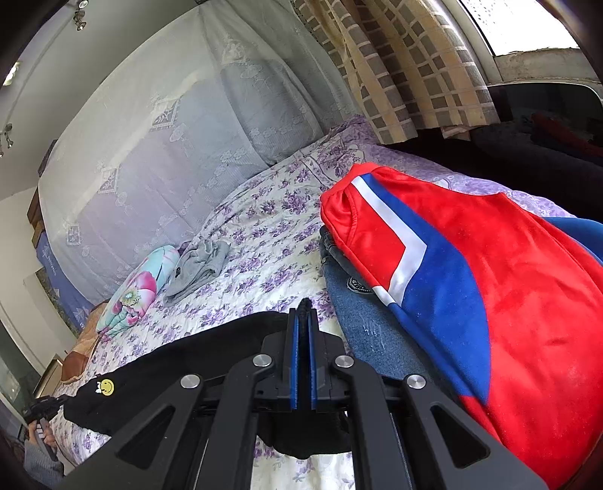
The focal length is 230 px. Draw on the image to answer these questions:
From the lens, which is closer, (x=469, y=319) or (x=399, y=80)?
(x=469, y=319)

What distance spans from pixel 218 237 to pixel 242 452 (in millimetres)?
867

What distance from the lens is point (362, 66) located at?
385 millimetres

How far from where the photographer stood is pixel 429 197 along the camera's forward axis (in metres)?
0.262

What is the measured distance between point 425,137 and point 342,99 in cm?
42.2

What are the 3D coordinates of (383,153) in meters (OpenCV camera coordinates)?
(0.223, -0.288, 0.577)

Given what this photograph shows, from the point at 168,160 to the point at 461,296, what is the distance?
42.37 inches

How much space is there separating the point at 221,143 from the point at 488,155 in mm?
889

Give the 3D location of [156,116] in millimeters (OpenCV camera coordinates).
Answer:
(-648, -623, 736)

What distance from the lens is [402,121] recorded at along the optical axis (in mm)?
432

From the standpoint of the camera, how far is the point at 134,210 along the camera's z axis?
2.933 feet

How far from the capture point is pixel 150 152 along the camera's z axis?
0.799 m

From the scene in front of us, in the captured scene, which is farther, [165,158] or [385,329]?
[165,158]

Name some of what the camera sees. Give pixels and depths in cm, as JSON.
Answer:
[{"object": "tan checked curtain", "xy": [400, 68], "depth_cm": 39.8}]

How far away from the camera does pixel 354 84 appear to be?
468 mm

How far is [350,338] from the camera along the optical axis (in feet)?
0.696

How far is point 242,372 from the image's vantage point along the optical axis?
0.229ft

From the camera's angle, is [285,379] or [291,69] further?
[291,69]
